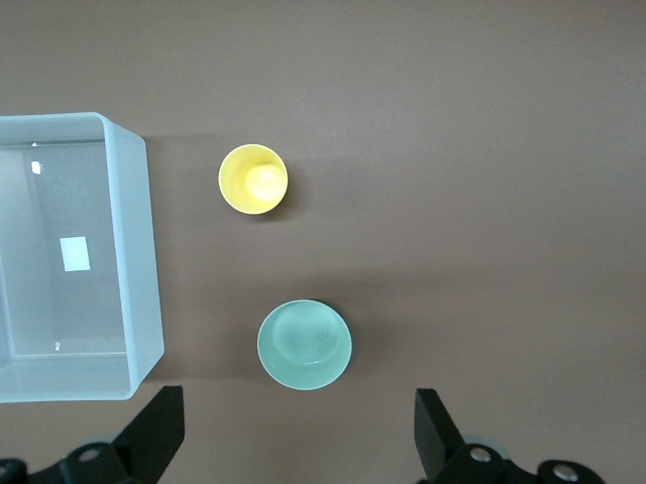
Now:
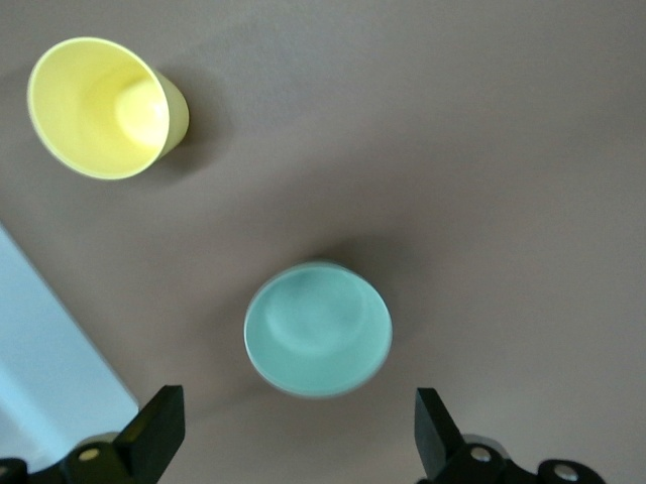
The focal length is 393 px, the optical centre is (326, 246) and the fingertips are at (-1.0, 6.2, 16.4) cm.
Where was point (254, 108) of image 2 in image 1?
[323, 201]
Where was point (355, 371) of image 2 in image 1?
[316, 382]
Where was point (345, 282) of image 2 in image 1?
[332, 321]
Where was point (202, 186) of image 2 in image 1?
[274, 231]
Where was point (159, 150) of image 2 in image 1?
[270, 206]
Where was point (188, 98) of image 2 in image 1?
[289, 182]
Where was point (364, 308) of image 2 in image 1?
[337, 343]
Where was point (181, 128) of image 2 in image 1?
[281, 198]
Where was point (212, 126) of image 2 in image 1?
[294, 201]
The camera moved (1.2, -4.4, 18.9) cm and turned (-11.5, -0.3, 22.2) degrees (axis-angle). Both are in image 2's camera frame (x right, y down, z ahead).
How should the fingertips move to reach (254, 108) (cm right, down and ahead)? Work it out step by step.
Match in image 1: (323, 201)
Lens distortion: small
Corrected for the turn = (323, 201) rotated by (11.5, 0.3, -22.2) degrees = (292, 124)
Disparity in x = 292 - 254 = 38 px
Pixels from centre = 292 - 326 = -34 px
Depth = (focal length * move right - pixels from centre * move ahead) / disparity = (393 * 1.2 - (-34) * 18.9) / 38 = (471.6 - (-642.6)) / 38 = 1114.2 / 38 = 29.3 cm
Right of the camera = (x - centre x) * depth / focal length = (254 - 326) * 29.3 / 393 = -5.4 cm
Down from the camera = (y - centre y) * depth / focal length = (108 - 246) * 29.3 / 393 = -10.3 cm
Offset = (right, down, depth) - fingertips = (-5.4, -10.3, 29.3) - (-1.0, 6.2, 16.4) = (-4.4, -16.5, 12.9) cm
Between the fingers? no
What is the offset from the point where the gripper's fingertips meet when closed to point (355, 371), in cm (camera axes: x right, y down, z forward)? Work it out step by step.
Match in image 1: (316, 382)
Lens distortion: small
Corrected for the turn = (316, 382) rotated by (11.5, 0.3, -22.2) degrees = (353, 294)
Disparity in y = 294 - 371 = -77 px
Pixels from centre = 294 - 246 = 48 px
Depth = (focal length * move down - pixels from centre * move ahead) / disparity = (393 * (-4.4) - 48 * 18.9) / (-77) = (-1729.2 - 907.2) / (-77) = -2636.4 / (-77) = 34.2 cm
Right of the camera = (x - centre x) * depth / focal length = (355 - 326) * 34.2 / 393 = 2.5 cm
Down from the camera = (y - centre y) * depth / focal length = (371 - 246) * 34.2 / 393 = 10.9 cm
Offset = (right, down, depth) - fingertips = (2.5, 10.9, 34.2) - (-1.0, 6.2, 16.4) = (3.5, 4.7, 17.8) cm
Between the fingers? no
